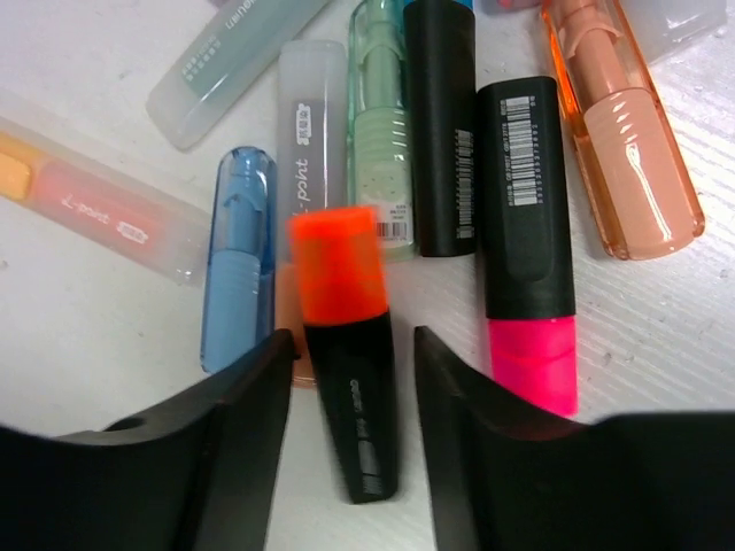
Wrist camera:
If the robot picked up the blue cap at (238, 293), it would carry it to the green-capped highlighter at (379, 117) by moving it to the right in the frame.
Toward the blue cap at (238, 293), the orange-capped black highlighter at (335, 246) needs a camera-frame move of 3.7cm left, 1.4cm down and 3.3cm forward.
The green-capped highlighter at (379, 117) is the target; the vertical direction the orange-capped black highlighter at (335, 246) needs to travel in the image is up.
